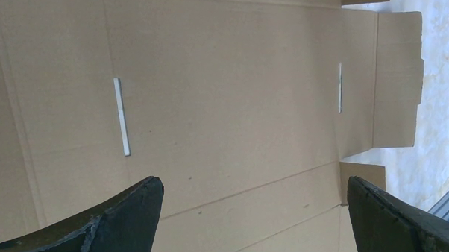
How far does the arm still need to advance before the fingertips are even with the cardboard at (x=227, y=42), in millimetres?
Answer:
171 millimetres.
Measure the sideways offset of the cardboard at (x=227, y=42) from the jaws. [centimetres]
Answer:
2.3 centimetres left.
